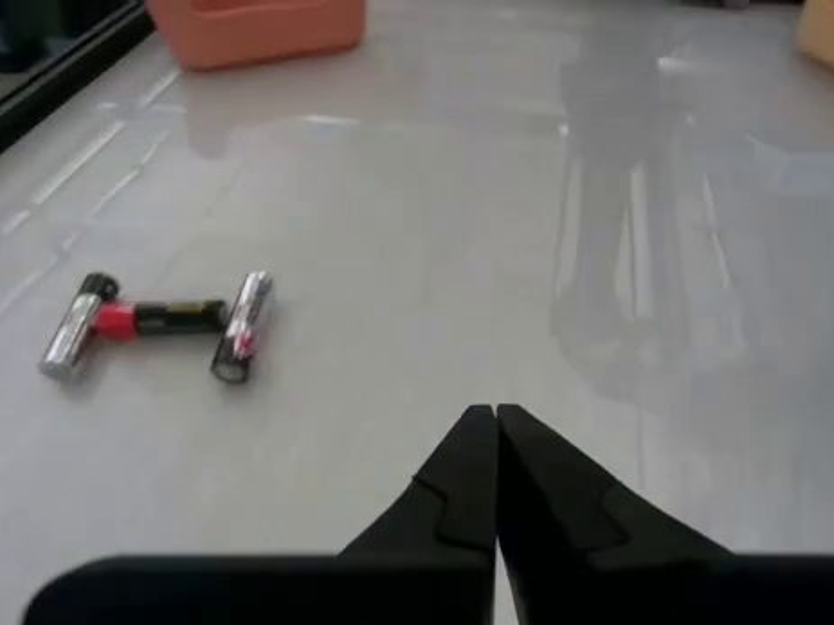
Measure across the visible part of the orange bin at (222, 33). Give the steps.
Real size: about 13.0 cm
Opposite edges: (163, 35), (362, 35)
Apparent size = 362 - 163 = 199 px
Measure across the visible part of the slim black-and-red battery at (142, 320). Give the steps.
Real size: about 5.1 cm
Opposite edges: (96, 320), (226, 320)
Apparent size = 226 - 96 = 130 px
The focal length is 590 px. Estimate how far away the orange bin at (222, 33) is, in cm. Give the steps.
Distance = focal length * real size / apparent size = 590 * 13.0 / 199 = 38.5 cm
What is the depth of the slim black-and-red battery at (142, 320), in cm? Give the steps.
Distance = focal length * real size / apparent size = 590 * 5.1 / 130 = 23.1 cm
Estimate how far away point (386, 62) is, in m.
0.403
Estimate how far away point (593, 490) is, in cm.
7.1
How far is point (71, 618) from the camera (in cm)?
3.6
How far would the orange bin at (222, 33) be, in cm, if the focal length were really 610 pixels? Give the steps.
Distance = focal length * real size / apparent size = 610 * 13.0 / 199 = 39.8 cm
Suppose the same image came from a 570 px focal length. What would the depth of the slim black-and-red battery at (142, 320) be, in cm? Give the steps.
Distance = focal length * real size / apparent size = 570 * 5.1 / 130 = 22.4 cm
